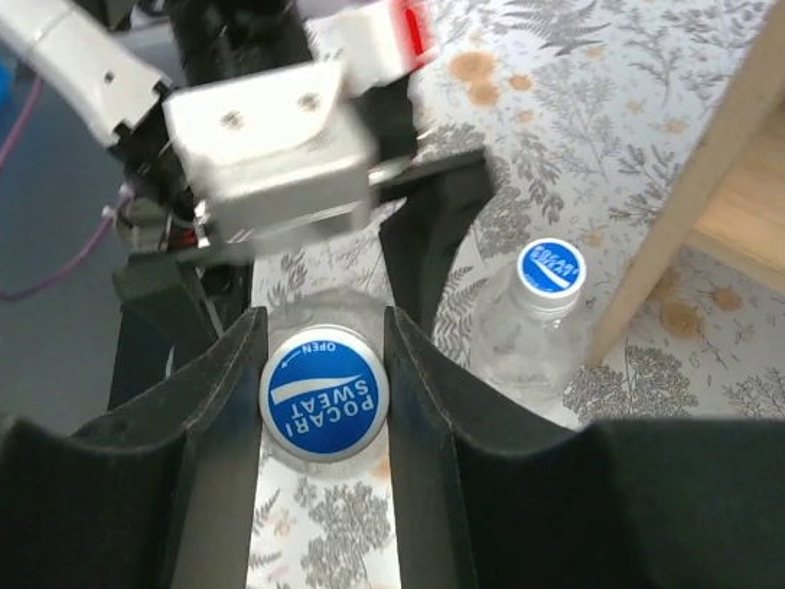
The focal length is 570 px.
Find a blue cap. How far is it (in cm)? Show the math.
Location: (323, 390)
Opposite edges: (324, 325), (324, 461)
Size in pixels = 461 - 325 = 136 px
Real size ≈ 2.9 cm
Depth = focal length × real size / size in pixels = 570 × 2.9 / 136 = 12.2 cm
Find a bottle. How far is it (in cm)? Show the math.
Location: (528, 337)
Opposite edges: (475, 310), (589, 338)
Size in pixels = √((589 - 475)² + (338 - 310)²) = 117 px
Real size ≈ 6.0 cm
Depth = focal length × real size / size in pixels = 570 × 6.0 / 117 = 29.2 cm
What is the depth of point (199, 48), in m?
0.220
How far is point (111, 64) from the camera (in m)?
0.424
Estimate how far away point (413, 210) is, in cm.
23.2
